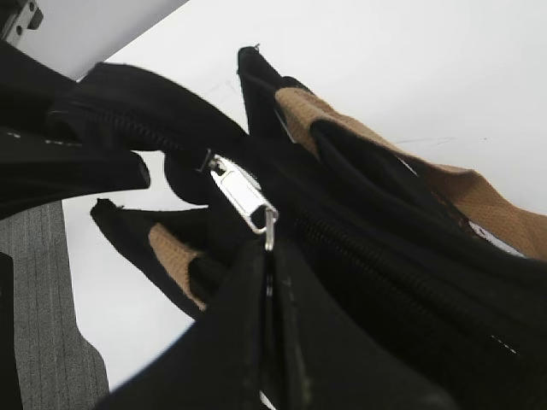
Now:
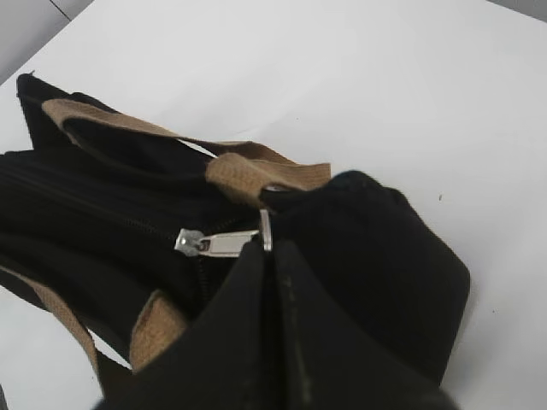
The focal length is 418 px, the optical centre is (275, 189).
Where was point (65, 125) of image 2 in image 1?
[315, 128]
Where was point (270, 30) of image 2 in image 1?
[466, 23]
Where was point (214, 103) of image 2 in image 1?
[381, 100]
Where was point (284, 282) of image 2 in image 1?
on the gripper
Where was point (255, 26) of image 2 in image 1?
[445, 16]
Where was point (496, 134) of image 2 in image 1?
out of view
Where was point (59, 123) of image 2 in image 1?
[307, 124]
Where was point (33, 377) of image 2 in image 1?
[139, 360]
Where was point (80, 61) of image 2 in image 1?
[225, 26]
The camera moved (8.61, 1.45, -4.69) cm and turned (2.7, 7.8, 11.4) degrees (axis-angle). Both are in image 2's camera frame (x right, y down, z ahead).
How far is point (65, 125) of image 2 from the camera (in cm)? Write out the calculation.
In image 1: (315, 128)
Lens distortion: small
With the camera's turn undone = (315, 128) rotated by (-2.7, -7.8, -11.4) degrees = (247, 147)
Shift in x = 247 − 65 = 182 px
Pixels from centre = 247 − 275 = -28 px
Depth = (focal length × move right − pixels from centre × move ahead) ÷ shift = (418 × 8.61 − (-28) × (-4.69)) ÷ 182 = (3598.98 − 131.32) ÷ 182 = 3467.66 ÷ 182 = 19.1 cm
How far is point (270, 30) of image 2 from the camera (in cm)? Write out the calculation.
In image 1: (466, 23)
Lens distortion: small
With the camera's turn undone = (466, 23) rotated by (-2.7, -7.8, -11.4) degrees = (367, 25)
Shift in x = 367 − 270 = 97 px
Pixels from centre = 367 − 275 = 92 px
Depth = (focal length × move right − pixels from centre × move ahead) ÷ shift = (418 × 8.61 − 92 × (-4.69)) ÷ 97 = (3598.98 − (-431.48)) ÷ 97 = 4030.46 ÷ 97 = 41.6 cm
